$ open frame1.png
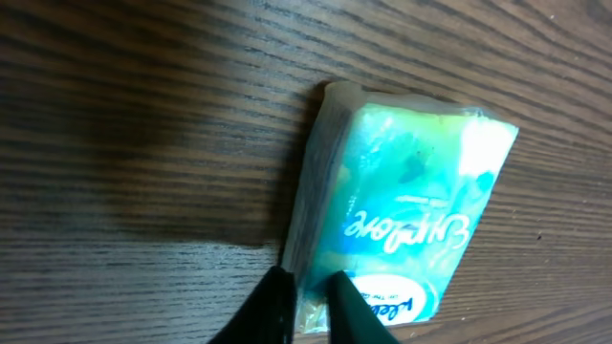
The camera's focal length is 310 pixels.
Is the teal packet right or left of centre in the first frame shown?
right
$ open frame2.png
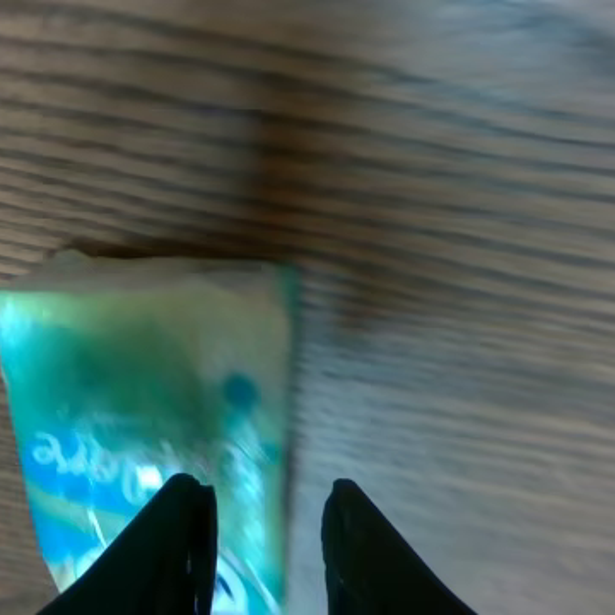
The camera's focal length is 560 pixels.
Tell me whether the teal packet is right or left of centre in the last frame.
left
